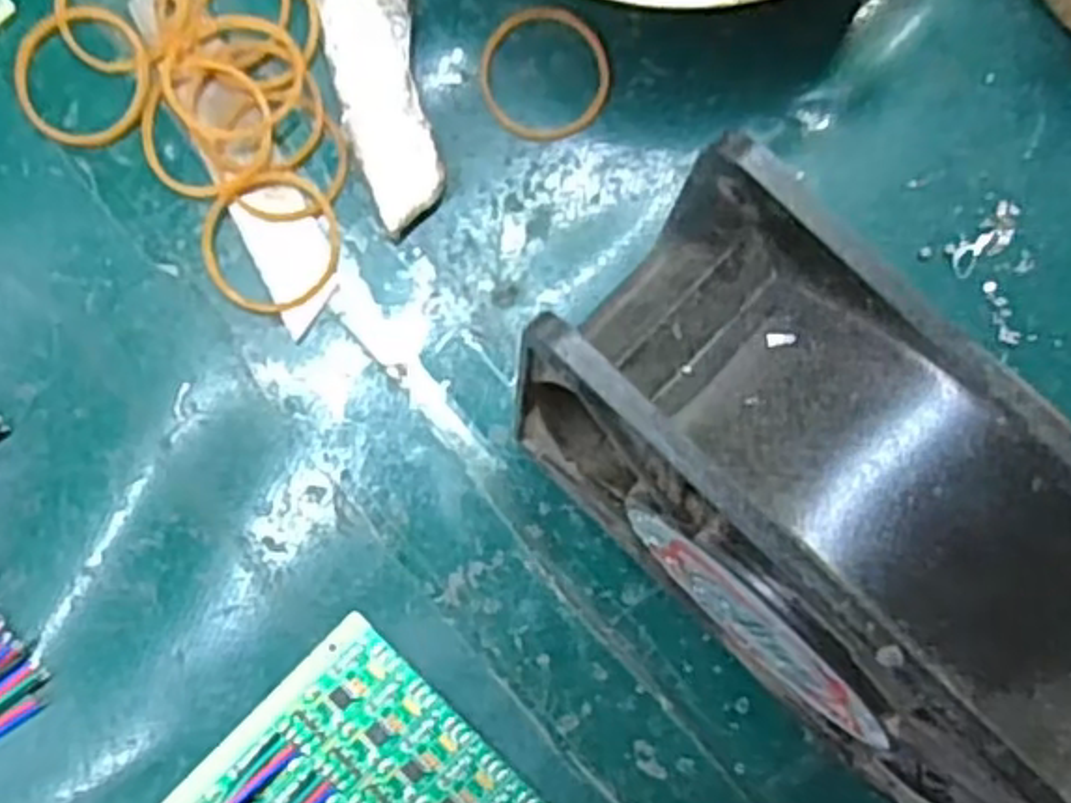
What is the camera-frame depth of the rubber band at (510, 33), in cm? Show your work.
Edges: (545, 5), (545, 144)
True span across the line of sight ≈ 3.4 cm
Span in the image = 144 - 5 = 139 px
Focal length ≈ 1060 px
Depth = focal length · true span / span in the image = 1060 · 3.4 / 139 = 25.9 cm
